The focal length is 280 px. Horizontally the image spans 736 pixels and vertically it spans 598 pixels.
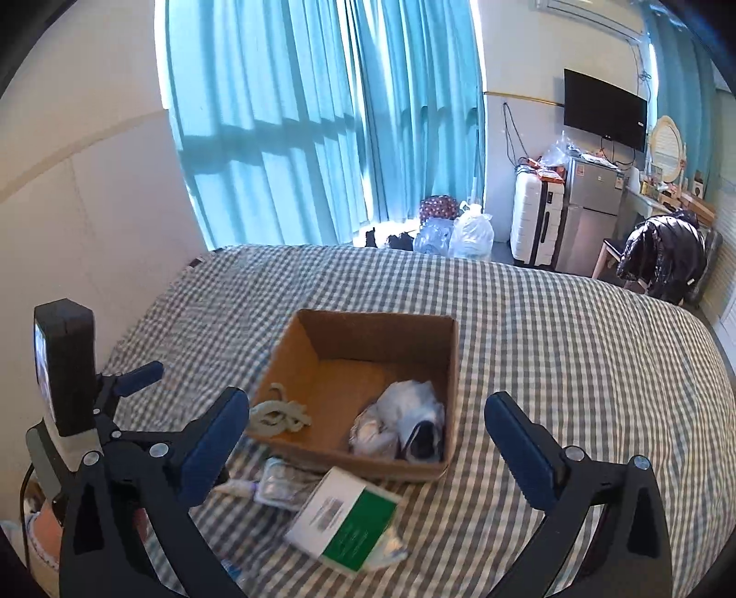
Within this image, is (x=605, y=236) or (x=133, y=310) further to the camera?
(x=605, y=236)

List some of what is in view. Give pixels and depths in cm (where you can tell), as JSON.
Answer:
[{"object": "checked bed", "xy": [575, 331], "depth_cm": 38.9}, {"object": "box", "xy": [368, 331], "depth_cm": 38.3}, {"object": "green-and-white carton", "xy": [345, 520], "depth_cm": 20.2}, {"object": "glove", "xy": [416, 414]}, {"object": "pale cord", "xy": [278, 414]}]

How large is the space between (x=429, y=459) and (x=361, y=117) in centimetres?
217.4

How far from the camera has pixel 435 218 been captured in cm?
194.3

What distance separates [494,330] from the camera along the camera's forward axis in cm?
44.0

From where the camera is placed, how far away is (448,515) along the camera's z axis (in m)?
0.259

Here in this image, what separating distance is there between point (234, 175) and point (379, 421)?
1007 mm

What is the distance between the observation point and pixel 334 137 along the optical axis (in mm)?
1504

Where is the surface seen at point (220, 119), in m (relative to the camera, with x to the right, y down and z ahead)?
(-0.528, -0.683, 0.750)

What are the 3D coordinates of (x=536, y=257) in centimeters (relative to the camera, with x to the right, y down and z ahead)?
(110.3, -33.8, 160.1)

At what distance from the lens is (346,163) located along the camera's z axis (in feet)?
5.655

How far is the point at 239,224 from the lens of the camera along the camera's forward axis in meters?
1.009

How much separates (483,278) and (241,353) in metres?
0.468

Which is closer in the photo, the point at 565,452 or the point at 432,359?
the point at 565,452

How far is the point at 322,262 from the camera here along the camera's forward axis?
0.641 m

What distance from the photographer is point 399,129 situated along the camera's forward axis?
1.811m

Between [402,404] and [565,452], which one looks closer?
[565,452]

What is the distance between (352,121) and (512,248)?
1.444 meters
